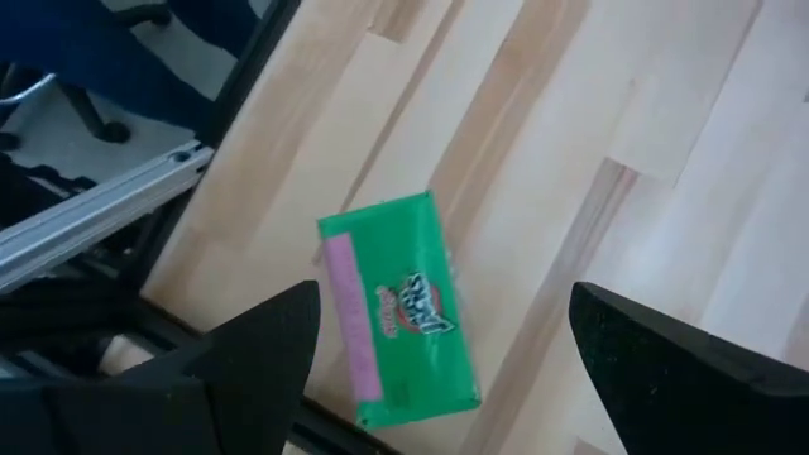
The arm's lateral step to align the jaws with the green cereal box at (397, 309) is 1.4 cm to the left.
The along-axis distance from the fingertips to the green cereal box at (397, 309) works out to 1.4 cm.
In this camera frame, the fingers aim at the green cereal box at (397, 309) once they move down.
